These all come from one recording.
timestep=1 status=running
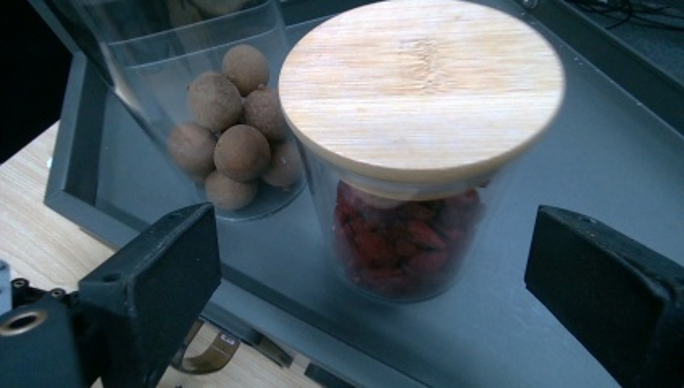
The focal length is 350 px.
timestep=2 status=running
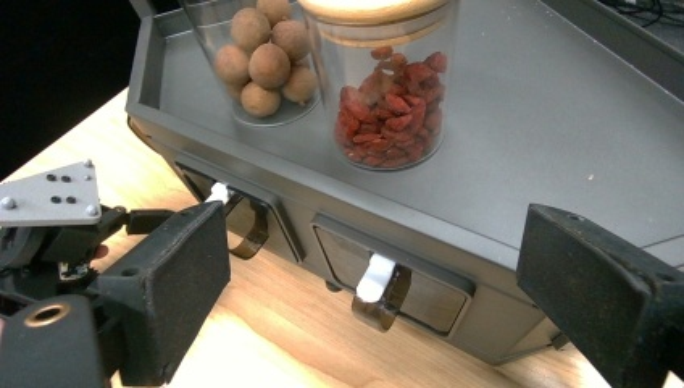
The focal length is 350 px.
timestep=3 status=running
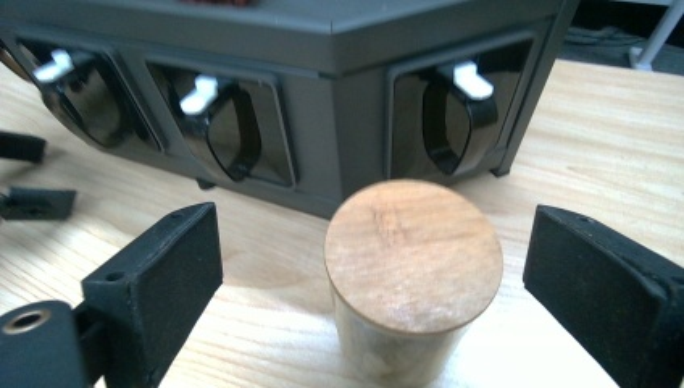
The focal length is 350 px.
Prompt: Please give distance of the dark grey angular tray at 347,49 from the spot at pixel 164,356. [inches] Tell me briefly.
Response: My estimate is 5.0 inches.

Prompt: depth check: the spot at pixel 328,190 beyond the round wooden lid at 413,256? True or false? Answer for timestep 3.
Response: True.

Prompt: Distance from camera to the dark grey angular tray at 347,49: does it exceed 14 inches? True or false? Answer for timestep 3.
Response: False.

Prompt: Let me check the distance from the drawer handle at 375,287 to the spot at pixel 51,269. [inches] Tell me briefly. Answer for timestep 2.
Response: 7.9 inches

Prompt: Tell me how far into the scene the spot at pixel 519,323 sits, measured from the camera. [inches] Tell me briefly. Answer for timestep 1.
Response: Maybe 5.1 inches.

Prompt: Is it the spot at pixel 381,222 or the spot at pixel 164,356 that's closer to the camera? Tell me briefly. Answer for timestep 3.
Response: Looks like the spot at pixel 164,356.

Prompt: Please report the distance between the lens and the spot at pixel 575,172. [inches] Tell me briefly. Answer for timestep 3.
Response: That's 10.7 inches.

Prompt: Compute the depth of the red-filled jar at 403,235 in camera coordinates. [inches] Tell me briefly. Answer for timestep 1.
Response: 3.8 inches.

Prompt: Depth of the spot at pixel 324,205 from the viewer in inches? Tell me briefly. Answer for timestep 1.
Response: About 4.1 inches from the camera.

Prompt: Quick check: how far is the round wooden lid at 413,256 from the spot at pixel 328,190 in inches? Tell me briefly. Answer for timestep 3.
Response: My estimate is 3.8 inches.

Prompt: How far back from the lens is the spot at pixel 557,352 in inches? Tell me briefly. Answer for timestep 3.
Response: About 7.4 inches from the camera.

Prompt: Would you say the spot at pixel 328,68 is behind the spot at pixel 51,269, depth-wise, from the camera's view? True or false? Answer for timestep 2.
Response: False.

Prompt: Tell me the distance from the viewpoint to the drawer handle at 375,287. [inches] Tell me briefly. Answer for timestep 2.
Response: The camera is 6.5 inches from the drawer handle at 375,287.

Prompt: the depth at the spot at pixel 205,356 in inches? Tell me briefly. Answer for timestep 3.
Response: It's 7.7 inches away.

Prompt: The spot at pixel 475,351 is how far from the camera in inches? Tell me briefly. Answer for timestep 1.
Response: Roughly 5.0 inches from the viewpoint.

